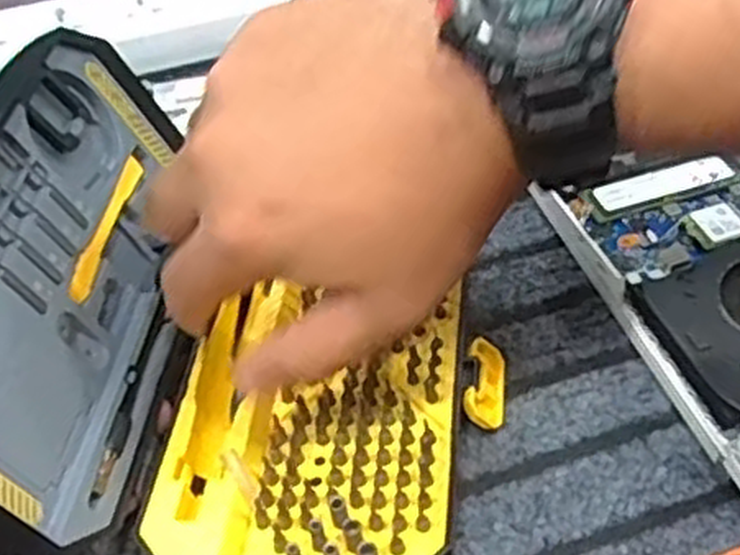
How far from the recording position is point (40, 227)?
327 millimetres

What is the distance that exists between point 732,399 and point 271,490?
0.17 metres

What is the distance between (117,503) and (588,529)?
0.534 feet

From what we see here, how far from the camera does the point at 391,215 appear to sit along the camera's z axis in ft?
0.80

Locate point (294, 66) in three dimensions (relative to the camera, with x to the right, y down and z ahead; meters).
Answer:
(-0.020, -0.058, 0.254)

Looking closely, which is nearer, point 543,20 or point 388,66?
point 543,20

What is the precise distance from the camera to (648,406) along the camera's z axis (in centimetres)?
35.4

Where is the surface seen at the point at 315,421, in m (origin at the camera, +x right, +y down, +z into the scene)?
(-0.020, 0.054, 0.345)

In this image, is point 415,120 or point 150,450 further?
point 150,450

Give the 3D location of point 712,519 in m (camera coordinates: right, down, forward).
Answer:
(0.122, 0.086, 0.317)

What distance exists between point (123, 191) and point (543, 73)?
219mm

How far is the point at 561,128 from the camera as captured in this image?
218mm

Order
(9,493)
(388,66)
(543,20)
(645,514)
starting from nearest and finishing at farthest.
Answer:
(543,20) < (388,66) < (9,493) < (645,514)

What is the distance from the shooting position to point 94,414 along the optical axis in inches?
12.85

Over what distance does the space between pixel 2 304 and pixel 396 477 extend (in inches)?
5.58

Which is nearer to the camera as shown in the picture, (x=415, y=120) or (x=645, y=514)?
(x=415, y=120)

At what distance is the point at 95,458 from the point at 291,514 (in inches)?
2.68

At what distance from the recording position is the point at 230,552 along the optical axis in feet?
1.02

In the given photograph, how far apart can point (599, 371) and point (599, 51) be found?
188mm

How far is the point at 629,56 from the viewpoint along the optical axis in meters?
0.22

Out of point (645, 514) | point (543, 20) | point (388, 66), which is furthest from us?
point (645, 514)

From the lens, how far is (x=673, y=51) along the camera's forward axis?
21.8 centimetres

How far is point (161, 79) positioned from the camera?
1.765 feet
